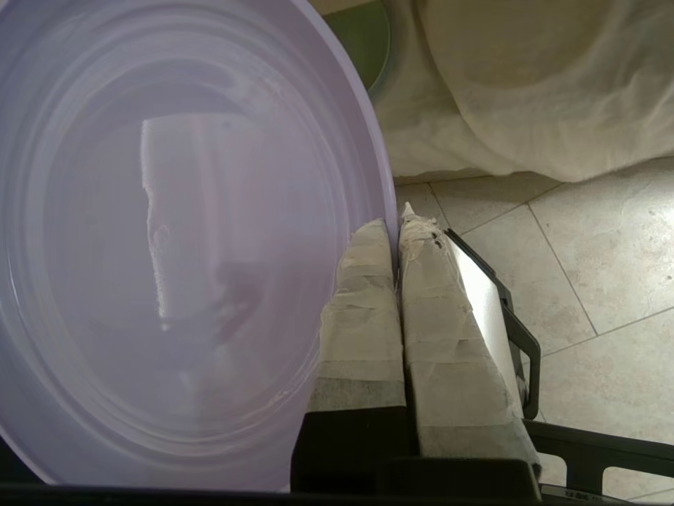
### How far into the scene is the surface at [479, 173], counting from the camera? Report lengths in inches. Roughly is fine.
40 inches.

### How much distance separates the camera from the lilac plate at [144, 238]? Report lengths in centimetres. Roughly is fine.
19 centimetres.

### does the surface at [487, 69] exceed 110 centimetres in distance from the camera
No.

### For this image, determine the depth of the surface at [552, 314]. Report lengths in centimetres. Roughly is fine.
99 centimetres.

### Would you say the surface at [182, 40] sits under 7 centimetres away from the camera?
No.

